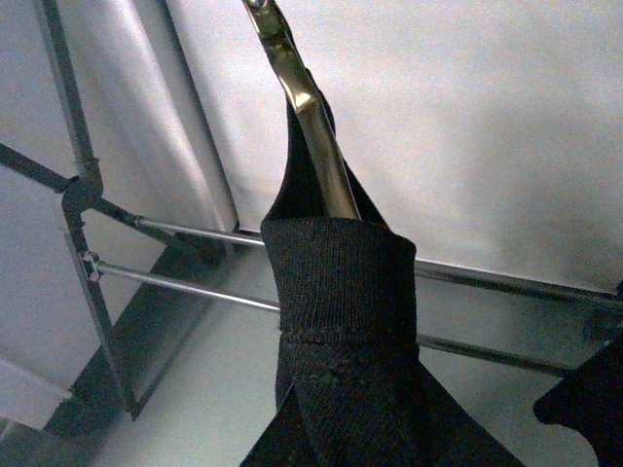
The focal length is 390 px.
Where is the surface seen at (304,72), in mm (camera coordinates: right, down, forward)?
(-2, -50, 116)

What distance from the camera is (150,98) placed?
3.793ft

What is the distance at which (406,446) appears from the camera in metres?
0.062

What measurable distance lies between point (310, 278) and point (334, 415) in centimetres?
2.4

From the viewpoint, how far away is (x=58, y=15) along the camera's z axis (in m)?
0.777

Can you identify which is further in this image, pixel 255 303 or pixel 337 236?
pixel 255 303

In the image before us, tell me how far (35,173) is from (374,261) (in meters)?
0.980

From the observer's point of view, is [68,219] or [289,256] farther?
[68,219]

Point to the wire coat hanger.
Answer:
(311, 127)

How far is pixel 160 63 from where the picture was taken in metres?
1.057

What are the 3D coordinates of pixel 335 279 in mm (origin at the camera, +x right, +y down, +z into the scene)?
(4, 8, 71)

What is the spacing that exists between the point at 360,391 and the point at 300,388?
0.011 meters

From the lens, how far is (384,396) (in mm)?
65

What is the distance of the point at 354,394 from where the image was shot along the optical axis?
0.065 meters

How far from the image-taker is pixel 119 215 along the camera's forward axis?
1111 mm

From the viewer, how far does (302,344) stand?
71mm
